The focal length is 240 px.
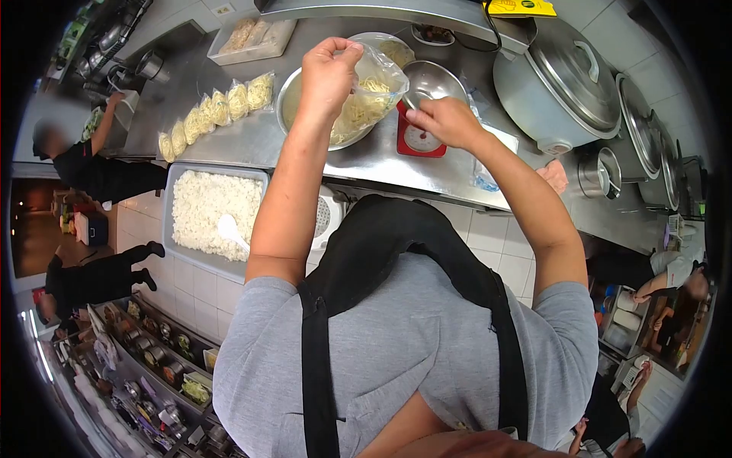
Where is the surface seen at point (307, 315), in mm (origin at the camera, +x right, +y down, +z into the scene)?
(-64, 96, 232)

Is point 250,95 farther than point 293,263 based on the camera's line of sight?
Yes

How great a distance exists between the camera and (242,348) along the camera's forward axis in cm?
19.1

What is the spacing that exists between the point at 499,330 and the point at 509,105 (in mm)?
665

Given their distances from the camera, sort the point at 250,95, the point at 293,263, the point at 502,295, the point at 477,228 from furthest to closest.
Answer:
the point at 477,228 > the point at 250,95 > the point at 293,263 > the point at 502,295

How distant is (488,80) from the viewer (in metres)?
0.600

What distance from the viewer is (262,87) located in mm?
610

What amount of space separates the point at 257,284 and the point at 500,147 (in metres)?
0.447

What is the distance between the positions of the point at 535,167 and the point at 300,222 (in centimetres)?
75.4

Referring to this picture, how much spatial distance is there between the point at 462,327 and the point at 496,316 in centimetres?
4.4

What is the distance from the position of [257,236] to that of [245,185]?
663 millimetres

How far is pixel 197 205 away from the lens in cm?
87.1

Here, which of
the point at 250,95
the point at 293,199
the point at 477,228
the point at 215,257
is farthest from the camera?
the point at 477,228

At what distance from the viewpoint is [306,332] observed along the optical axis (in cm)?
20.9

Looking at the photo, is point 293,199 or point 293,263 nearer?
point 293,199

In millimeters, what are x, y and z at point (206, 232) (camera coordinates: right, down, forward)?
(-714, 28, 869)

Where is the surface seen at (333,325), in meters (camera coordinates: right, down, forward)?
(-0.032, 0.099, 0.215)

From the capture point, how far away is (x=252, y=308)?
251 mm

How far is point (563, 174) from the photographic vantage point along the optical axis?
584 millimetres

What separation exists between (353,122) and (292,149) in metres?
0.156

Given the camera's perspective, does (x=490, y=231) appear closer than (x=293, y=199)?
No

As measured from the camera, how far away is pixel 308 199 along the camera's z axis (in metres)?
0.340

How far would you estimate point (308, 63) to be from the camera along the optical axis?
255 millimetres
